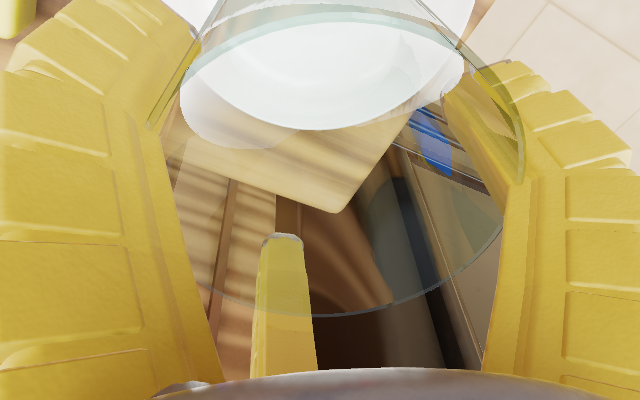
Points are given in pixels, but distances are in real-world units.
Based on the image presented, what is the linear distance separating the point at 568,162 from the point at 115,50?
0.286ft

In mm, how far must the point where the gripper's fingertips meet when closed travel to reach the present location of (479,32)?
1172

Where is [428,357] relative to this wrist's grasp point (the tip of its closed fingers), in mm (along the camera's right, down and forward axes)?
(147, 226, 441)

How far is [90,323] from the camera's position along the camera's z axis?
0.046 metres

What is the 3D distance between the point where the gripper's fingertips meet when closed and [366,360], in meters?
0.526

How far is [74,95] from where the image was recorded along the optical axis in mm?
64

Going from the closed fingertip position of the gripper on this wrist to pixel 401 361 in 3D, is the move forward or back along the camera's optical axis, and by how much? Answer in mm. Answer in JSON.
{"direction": "forward", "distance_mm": 418}

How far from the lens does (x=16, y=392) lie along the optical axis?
0.038 meters

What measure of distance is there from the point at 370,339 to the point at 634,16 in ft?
3.743

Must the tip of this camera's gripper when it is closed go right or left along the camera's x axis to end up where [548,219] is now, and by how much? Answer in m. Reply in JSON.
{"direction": "right", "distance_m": 0.044}

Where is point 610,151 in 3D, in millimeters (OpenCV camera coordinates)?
(56, -9, 83)

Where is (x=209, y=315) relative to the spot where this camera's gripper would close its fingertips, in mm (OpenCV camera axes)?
(-151, 180, 477)

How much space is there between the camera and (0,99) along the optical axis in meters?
0.055

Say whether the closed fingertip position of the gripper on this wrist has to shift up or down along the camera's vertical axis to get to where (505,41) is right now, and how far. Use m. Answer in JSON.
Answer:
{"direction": "up", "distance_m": 0.405}

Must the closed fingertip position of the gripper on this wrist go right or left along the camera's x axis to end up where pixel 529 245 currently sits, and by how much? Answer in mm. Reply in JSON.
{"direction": "right", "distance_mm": 40}

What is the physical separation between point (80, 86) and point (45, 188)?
2.3 cm

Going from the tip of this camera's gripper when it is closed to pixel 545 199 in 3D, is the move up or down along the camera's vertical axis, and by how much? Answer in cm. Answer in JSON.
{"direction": "down", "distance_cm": 1.8}

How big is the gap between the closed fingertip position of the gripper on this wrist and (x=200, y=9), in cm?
20.1

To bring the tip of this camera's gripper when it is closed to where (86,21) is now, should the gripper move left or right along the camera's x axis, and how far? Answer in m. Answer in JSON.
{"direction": "left", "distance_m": 0.038}

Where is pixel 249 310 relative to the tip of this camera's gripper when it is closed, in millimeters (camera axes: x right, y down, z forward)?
(-104, 187, 532)
